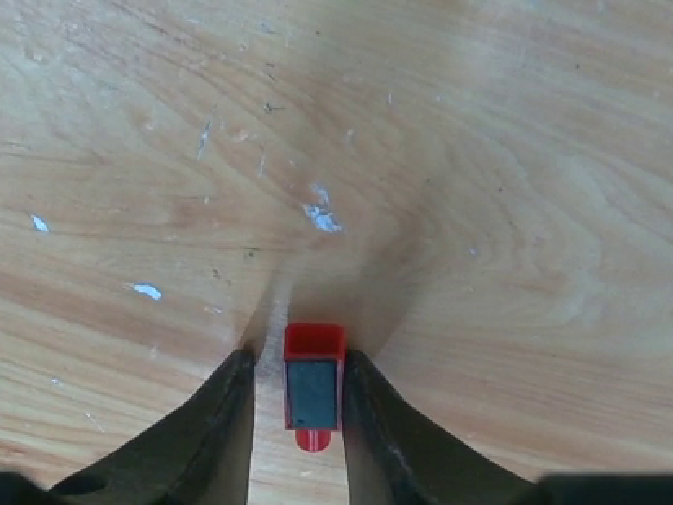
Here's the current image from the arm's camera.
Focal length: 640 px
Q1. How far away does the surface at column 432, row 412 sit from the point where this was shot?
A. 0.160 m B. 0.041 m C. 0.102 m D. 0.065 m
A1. A. 0.160 m

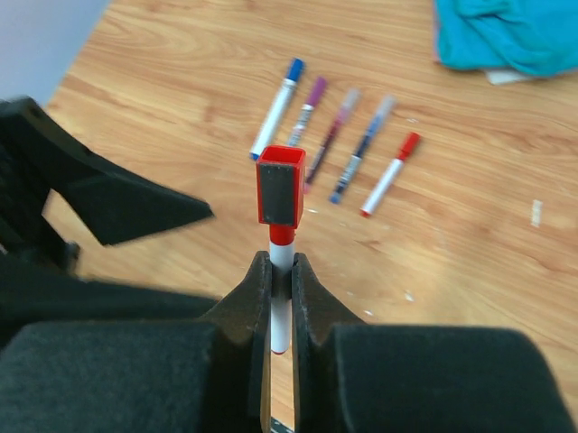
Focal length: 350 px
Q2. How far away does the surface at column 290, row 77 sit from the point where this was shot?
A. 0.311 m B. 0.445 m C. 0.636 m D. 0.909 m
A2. B. 0.445 m

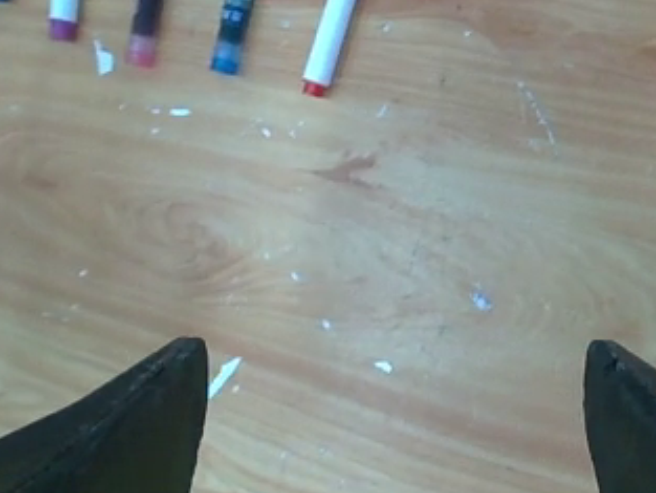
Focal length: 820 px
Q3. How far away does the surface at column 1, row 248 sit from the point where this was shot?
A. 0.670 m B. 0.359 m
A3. B. 0.359 m

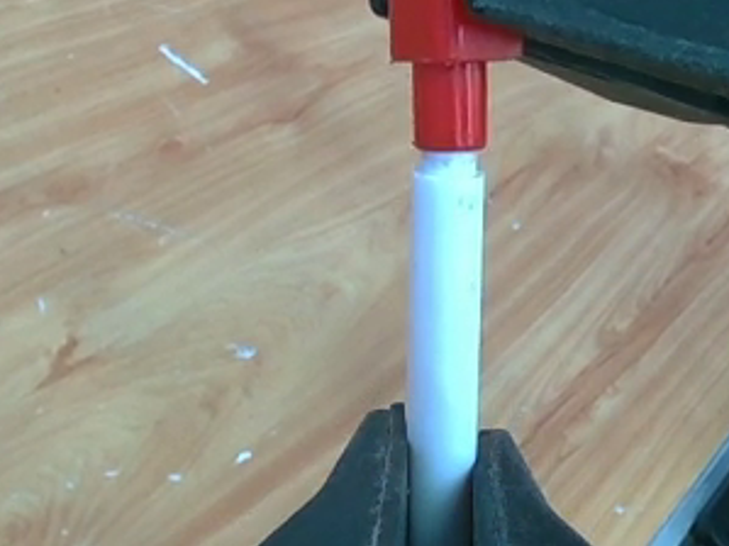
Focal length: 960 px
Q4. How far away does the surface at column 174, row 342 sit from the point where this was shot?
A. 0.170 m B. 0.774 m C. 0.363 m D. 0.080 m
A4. C. 0.363 m

